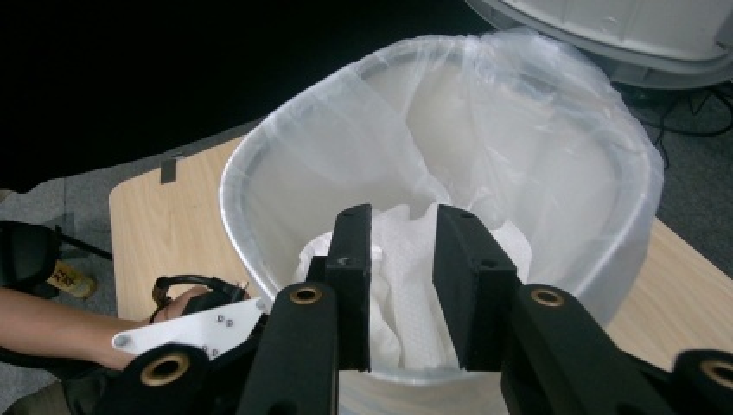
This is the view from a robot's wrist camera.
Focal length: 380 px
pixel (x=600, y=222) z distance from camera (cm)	18.6
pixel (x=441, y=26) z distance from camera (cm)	141.6
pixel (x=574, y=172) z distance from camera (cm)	22.3
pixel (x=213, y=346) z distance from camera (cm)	25.0
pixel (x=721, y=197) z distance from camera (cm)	124.4
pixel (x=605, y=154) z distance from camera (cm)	20.2
